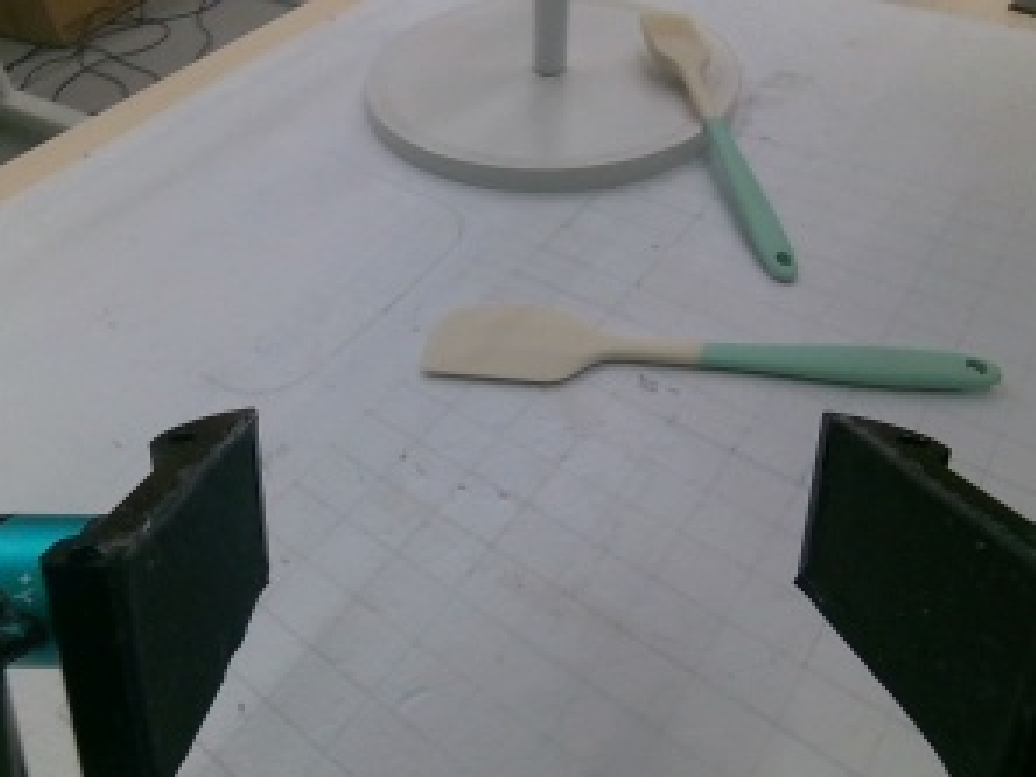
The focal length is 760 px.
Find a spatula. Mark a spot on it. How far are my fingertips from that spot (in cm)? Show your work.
Where the fingertips would meet: at (526, 468), depth ≈ 11.4 cm
Spatula: at (495, 341), depth ≈ 30.4 cm
Ahead = object depth - fingertip depth = 30.4 - 11.4 = 19.0 cm
Right of the fingertips ≈ 0.4 cm
Down from the fingertips ≈ -3.8 cm
Straight-line distance = sqrt(ahead^2 + right^2 + down^2) = sqrt(19.0^2 + 0.4^2 + (-3.8)^2) = 19.4 cm
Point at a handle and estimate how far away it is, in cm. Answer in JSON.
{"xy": [747, 197], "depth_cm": 33.9}
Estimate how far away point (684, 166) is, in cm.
37.5
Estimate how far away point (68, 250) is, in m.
0.37
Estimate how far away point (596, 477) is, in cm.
25.9
